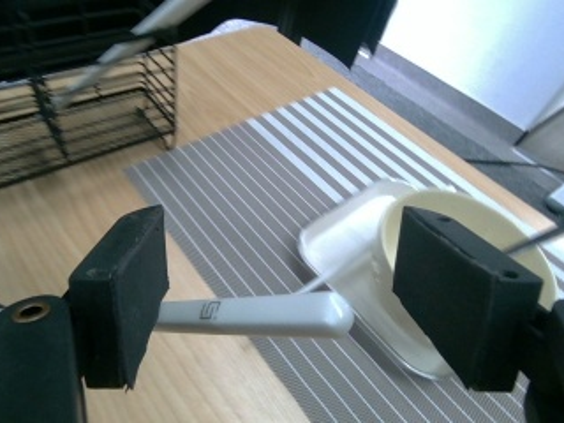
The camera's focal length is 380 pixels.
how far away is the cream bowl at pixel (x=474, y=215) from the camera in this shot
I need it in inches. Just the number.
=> 12.3
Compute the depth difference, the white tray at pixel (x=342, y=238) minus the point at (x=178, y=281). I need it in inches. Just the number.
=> 2.1
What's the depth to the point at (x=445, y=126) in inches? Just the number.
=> 65.1
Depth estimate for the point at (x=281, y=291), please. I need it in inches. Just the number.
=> 11.9
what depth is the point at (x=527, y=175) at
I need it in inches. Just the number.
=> 60.4
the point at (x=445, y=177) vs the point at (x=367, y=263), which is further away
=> point at (x=445, y=177)
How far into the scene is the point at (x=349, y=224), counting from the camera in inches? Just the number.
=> 14.1
